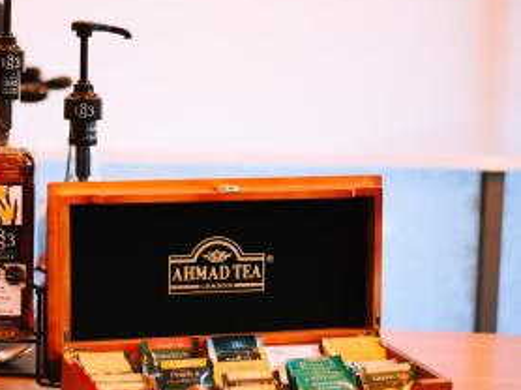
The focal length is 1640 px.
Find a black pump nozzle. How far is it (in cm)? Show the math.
Position in the image: (85, 100)
Edge pixels: (79, 180), (92, 21)
Size in pixels = √((92 − 79)² + (180 − 21)²) = 160 px
Actual size ≈ 16.1 cm
Depth = focal length × actual size / size in pixels = 1640 × 16.1 / 160 = 165.0 cm
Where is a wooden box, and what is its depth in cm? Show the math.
Position in the image: (257, 293)
Edge pixels: (51, 267), (448, 383)
Size in pixels = √((448 − 51)² + (383 − 267)²) = 414 px
Actual size ≈ 39.3 cm
Depth = focal length × actual size / size in pixels = 1640 × 39.3 / 414 = 155.7 cm
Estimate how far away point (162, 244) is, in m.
1.562
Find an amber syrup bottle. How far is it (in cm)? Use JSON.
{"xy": [2, 203], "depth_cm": 163.7}
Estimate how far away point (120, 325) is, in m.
1.567
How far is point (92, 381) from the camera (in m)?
1.484
